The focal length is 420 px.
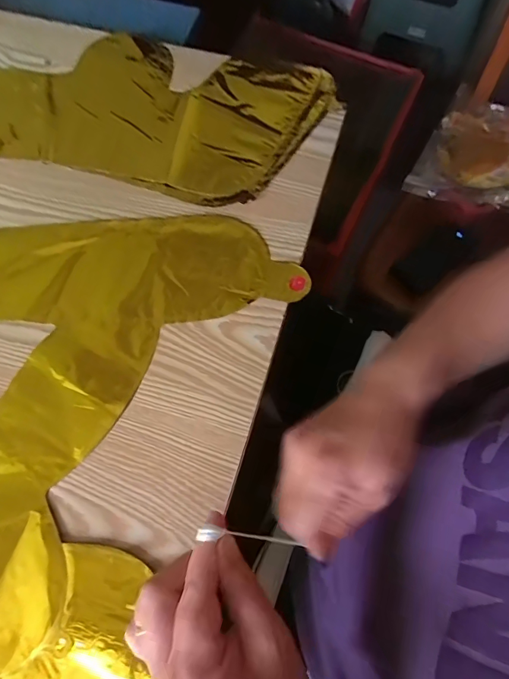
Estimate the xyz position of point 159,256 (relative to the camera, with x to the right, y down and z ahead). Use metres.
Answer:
(-0.086, -0.072, 0.392)

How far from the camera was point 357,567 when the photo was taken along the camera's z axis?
0.338 meters

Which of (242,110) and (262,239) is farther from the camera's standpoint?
(242,110)

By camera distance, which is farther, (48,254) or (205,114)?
(205,114)

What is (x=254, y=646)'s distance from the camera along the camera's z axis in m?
0.192

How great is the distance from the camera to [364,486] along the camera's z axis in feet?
0.783

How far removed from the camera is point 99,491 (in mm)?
310

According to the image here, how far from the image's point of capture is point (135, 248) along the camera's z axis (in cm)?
39.6

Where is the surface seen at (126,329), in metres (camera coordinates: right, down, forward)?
(-0.110, -0.005, 0.363)

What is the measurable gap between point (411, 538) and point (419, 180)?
2.201 feet

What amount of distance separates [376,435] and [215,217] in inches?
10.35

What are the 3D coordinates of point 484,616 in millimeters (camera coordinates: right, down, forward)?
(120, 145, 203)

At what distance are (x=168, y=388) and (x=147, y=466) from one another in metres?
0.064

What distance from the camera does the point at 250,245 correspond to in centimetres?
39.7

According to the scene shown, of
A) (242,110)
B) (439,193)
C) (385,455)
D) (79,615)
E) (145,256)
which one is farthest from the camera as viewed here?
(439,193)

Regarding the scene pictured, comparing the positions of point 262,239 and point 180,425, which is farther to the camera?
point 262,239

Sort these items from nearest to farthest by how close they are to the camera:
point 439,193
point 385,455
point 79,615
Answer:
1. point 385,455
2. point 79,615
3. point 439,193

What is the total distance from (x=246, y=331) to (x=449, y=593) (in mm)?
236

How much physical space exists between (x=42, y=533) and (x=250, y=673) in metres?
0.191

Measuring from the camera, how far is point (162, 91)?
0.478 meters

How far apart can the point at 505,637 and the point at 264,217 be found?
35.8 cm

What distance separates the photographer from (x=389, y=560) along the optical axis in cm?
29.5

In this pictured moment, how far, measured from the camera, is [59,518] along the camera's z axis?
303 millimetres
